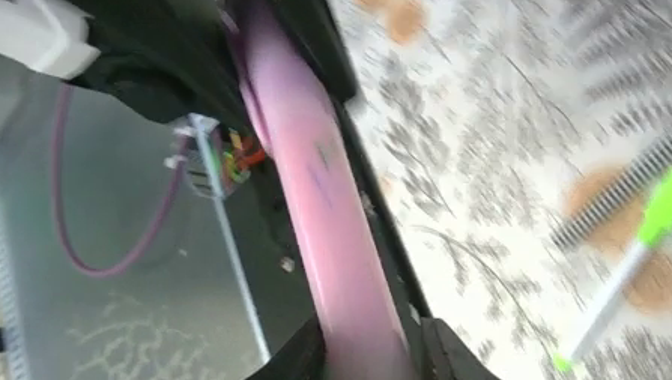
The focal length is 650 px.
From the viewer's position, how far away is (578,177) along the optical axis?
31.9cm

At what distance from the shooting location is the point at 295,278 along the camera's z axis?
0.433 metres

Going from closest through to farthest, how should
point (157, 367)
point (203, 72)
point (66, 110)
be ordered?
1. point (203, 72)
2. point (157, 367)
3. point (66, 110)

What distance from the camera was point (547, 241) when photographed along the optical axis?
1.063 feet

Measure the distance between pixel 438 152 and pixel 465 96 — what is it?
35mm

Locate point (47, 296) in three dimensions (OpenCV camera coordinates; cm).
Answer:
(-29.0, 10.9, 66.5)

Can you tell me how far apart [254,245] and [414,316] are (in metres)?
0.144

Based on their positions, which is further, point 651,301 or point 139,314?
point 139,314

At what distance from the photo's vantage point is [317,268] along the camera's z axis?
0.441 ft

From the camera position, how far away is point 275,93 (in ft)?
0.498

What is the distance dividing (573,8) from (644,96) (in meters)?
0.063

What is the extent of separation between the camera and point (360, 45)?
43.3 centimetres

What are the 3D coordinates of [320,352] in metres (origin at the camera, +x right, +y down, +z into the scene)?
(-0.003, 0.031, 0.123)

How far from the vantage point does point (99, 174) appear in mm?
627

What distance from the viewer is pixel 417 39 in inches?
15.79

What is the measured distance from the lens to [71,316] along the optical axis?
63.0cm

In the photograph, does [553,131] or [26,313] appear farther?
[26,313]

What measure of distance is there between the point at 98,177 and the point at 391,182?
0.346 m

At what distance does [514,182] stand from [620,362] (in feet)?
0.349

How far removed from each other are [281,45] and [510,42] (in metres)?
0.233

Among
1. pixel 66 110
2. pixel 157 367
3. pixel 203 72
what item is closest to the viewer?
pixel 203 72

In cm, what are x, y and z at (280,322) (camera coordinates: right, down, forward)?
(-3.7, 9.0, 43.7)
